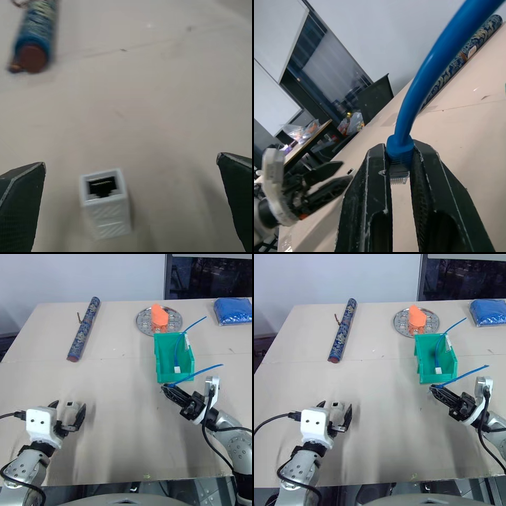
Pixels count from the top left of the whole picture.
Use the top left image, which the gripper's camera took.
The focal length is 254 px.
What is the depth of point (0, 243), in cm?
6.3
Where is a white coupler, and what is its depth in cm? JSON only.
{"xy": [105, 202], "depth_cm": 10.9}
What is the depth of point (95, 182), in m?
0.117
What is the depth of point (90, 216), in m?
0.114
